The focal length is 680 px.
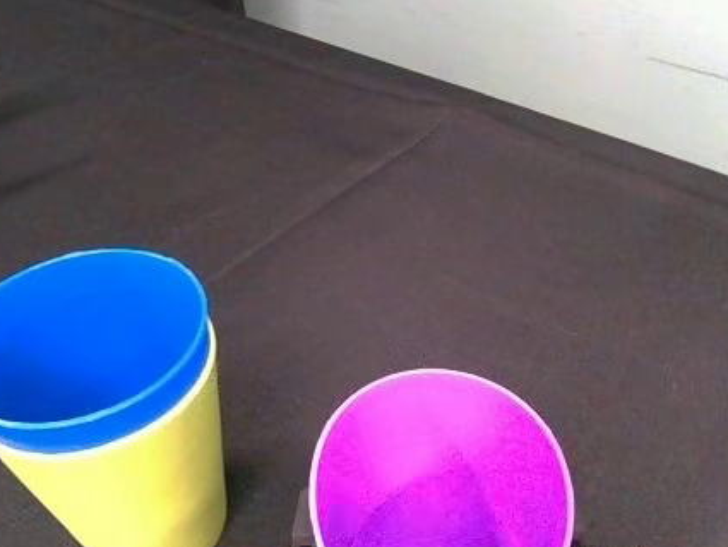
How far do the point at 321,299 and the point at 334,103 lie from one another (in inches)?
8.17

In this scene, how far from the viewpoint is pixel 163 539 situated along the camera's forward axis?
197 millimetres

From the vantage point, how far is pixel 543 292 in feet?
1.062

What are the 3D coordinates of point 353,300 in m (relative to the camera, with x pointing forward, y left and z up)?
(0.322, 0.005, -0.013)

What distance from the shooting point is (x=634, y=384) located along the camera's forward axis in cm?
27.8

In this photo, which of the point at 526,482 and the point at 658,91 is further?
the point at 658,91

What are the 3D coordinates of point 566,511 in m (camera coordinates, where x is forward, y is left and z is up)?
(0.151, -0.047, -0.055)

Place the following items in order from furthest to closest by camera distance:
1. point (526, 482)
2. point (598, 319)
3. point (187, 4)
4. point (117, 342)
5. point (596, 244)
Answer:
1. point (187, 4)
2. point (596, 244)
3. point (598, 319)
4. point (117, 342)
5. point (526, 482)

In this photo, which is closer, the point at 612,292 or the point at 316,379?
the point at 316,379

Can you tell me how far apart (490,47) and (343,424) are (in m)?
0.706

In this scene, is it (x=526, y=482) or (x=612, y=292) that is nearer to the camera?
(x=526, y=482)

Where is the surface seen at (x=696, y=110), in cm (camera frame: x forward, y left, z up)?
(65.9, -33.1, 16.2)

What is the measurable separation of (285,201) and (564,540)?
0.277m

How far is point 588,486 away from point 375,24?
76.5 centimetres

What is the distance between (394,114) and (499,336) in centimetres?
22.0

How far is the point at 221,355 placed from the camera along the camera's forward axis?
0.296 m

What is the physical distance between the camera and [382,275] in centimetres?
33.6

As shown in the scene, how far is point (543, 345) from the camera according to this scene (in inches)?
11.69

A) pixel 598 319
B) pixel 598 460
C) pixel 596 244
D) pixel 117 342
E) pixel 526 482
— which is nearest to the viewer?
pixel 526 482

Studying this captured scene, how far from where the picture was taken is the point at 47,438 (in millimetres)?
151

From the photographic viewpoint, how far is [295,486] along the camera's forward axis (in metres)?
0.244

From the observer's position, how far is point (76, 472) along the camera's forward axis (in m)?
0.160

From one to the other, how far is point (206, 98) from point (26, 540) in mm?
338
